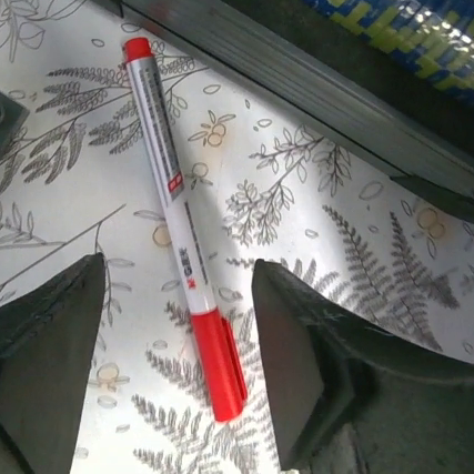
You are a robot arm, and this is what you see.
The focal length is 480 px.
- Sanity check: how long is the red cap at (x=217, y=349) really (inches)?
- Around 1.6 in long.
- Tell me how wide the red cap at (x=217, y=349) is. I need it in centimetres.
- 1.4 cm wide.
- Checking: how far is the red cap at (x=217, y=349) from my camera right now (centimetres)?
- Around 17.3 cm.
